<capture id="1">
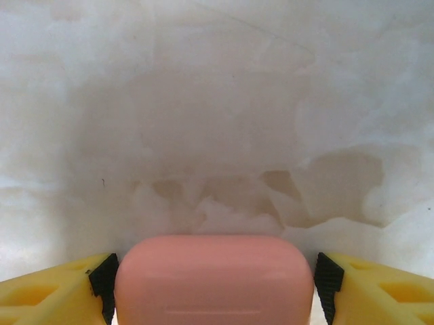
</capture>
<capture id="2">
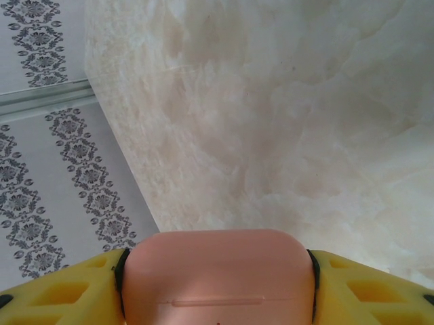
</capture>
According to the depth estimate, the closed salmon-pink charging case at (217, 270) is 74 mm from the camera.
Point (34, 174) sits 517 mm from the camera.
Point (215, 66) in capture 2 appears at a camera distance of 208 mm.
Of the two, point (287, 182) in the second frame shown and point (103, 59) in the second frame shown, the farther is point (103, 59) in the second frame shown.
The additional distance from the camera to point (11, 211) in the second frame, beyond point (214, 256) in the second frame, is 408 mm.
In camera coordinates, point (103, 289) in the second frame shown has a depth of 69 mm.
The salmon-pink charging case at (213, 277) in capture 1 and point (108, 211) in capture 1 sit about 42 mm from each other.
